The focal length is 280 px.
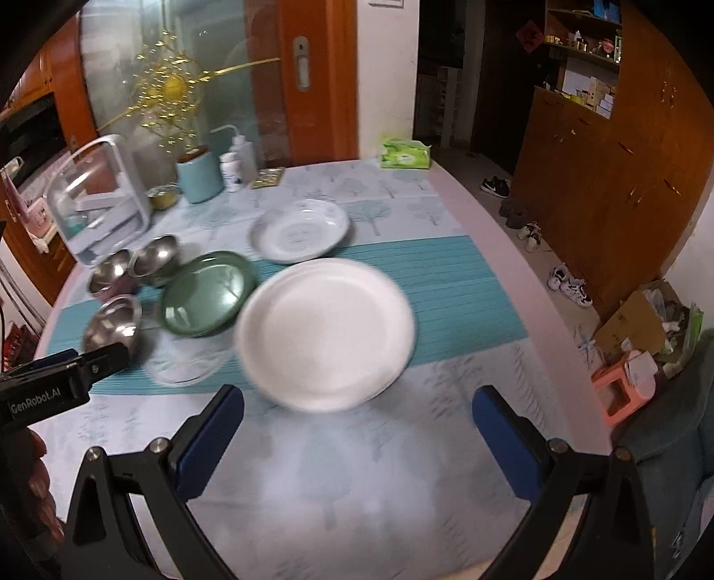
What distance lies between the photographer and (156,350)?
0.328 meters

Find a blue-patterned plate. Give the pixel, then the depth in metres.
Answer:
(299, 230), 0.479 metres

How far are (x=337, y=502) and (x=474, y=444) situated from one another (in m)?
0.160

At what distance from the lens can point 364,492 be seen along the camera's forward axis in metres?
0.230

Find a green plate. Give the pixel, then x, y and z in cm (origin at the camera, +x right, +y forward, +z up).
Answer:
(208,292), at (-23.9, 38.9, 2.3)

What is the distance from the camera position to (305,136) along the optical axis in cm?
62.9

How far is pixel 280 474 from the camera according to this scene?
0.790 feet

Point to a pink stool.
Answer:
(625,384)

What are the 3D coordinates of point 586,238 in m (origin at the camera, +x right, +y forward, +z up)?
(1.424, 1.222, 0.431)

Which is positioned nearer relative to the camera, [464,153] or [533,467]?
[533,467]

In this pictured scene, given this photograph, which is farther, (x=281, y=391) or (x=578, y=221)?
(x=578, y=221)

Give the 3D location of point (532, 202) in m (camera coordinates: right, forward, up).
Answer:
(1.304, 1.629, 0.786)

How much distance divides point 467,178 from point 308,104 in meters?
2.148

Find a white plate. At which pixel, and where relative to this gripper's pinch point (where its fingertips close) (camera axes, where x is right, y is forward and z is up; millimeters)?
(326, 333), offset (-42, 218, 4)

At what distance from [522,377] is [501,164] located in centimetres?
300.4

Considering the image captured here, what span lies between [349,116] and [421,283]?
20.46 inches

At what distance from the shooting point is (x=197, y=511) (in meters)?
0.201

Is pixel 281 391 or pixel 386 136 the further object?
pixel 386 136

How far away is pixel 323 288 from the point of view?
0.390 metres

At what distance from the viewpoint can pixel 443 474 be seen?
238mm

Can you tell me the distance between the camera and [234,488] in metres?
0.225
